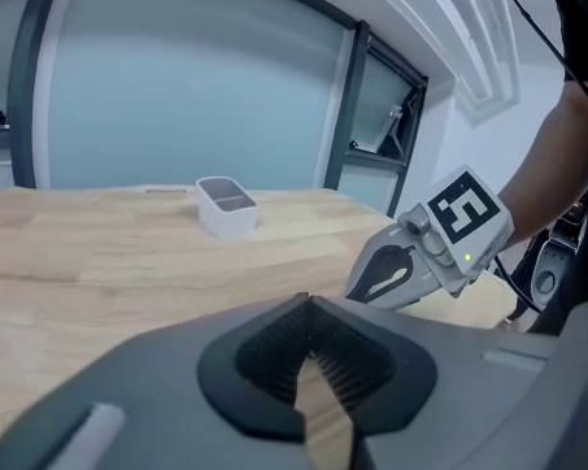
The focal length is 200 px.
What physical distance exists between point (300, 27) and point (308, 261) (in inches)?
48.24

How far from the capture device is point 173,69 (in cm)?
60.6

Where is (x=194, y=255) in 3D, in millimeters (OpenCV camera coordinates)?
(-169, 38, 320)

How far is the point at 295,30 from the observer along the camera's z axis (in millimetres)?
714

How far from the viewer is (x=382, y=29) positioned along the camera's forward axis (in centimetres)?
77.5

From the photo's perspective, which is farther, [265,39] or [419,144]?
[419,144]

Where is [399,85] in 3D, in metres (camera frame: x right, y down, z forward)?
(0.928, -1.301, 1.269)

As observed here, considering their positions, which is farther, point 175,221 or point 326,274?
point 175,221

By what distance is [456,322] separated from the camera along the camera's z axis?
25.1cm

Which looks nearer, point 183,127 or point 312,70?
point 183,127

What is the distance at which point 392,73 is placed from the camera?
3.830ft

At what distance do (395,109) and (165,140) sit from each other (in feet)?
5.959

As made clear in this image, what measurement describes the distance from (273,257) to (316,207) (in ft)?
1.086

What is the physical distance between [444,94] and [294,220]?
1.907 meters

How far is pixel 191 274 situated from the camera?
28.1 centimetres

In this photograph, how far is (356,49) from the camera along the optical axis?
85.6 cm

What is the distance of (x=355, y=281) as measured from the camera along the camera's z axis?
234 mm

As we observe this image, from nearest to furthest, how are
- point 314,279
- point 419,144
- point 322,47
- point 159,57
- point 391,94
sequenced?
point 314,279 < point 159,57 < point 322,47 < point 391,94 < point 419,144

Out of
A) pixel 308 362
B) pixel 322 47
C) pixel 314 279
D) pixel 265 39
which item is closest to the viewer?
pixel 308 362

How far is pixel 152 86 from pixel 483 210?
111.8cm

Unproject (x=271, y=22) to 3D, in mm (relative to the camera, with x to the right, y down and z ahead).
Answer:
(-137, -1064, 646)

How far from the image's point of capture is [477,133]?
1590mm

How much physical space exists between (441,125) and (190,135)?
1934 millimetres
